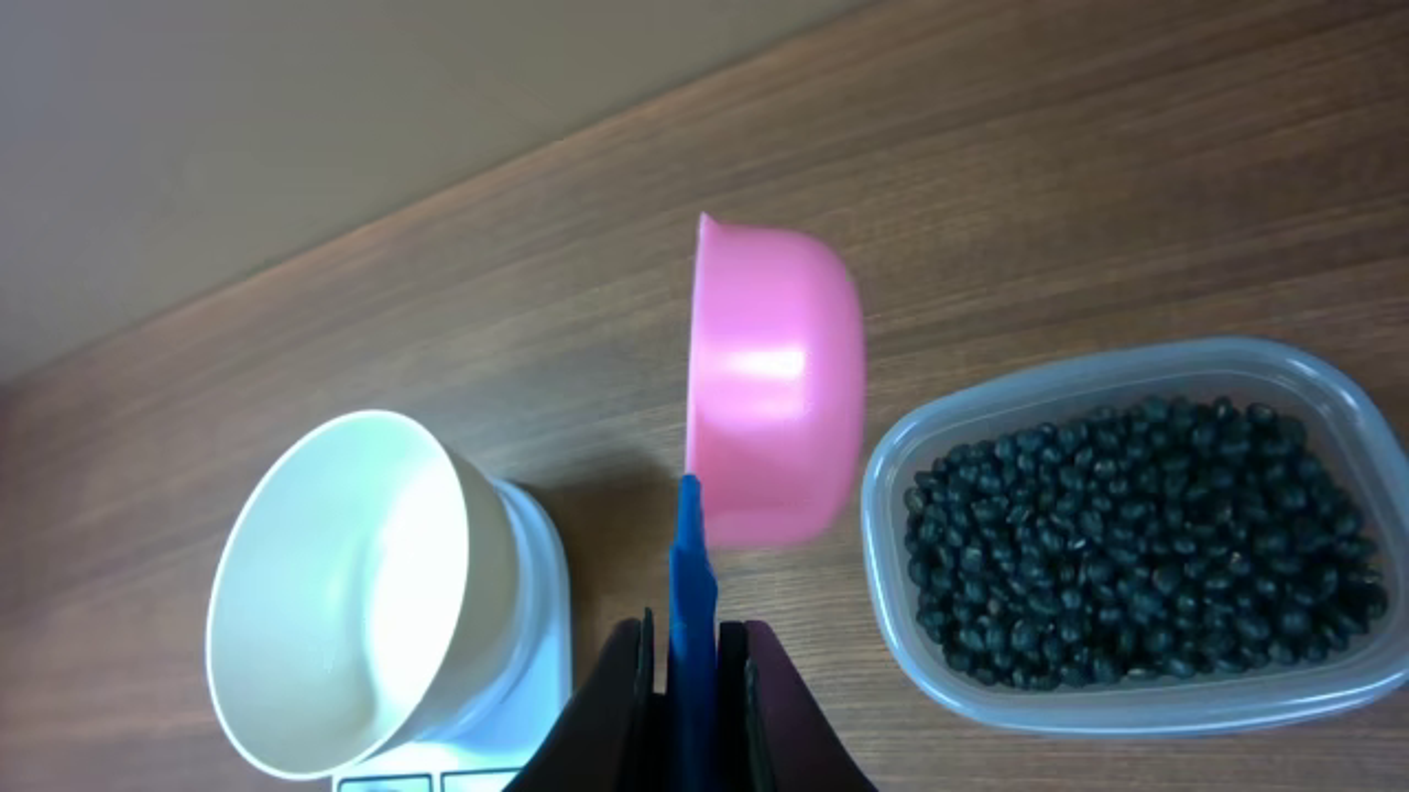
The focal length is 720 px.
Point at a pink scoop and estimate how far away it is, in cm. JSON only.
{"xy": [776, 414], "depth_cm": 12.6}
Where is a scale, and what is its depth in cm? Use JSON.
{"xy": [467, 757], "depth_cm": 36.1}
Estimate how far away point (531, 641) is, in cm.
36.0
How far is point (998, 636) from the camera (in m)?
0.250
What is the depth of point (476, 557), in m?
0.308
